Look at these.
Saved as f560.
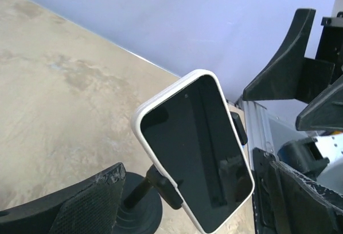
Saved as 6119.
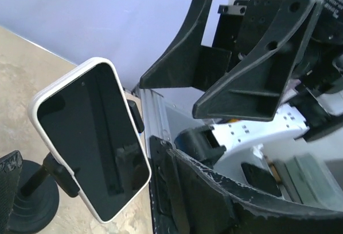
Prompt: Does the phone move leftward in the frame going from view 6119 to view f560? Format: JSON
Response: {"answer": "no"}

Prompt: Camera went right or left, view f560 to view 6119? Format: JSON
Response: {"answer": "right"}

